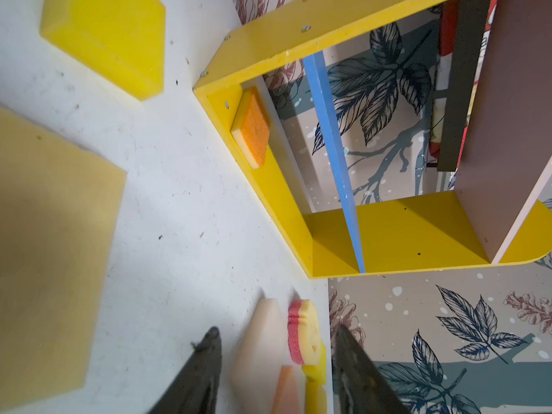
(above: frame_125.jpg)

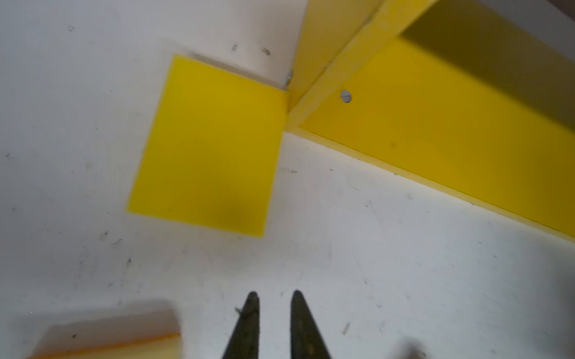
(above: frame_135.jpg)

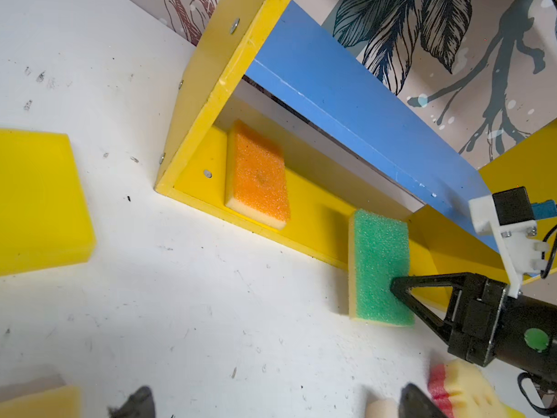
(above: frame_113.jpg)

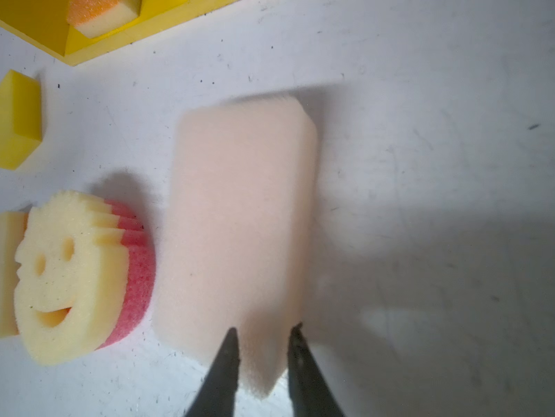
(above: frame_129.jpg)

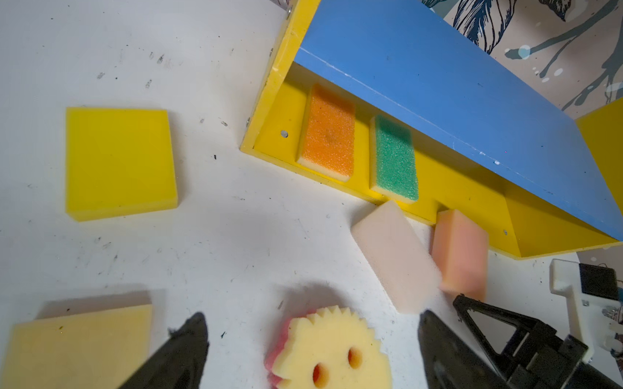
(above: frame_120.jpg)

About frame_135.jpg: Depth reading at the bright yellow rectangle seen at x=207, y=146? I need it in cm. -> Approx. 12.8 cm
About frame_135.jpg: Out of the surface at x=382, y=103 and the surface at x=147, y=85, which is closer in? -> The surface at x=147, y=85
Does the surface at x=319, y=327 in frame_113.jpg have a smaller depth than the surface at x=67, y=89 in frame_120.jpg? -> No
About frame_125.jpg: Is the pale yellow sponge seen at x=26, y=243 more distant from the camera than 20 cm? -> No
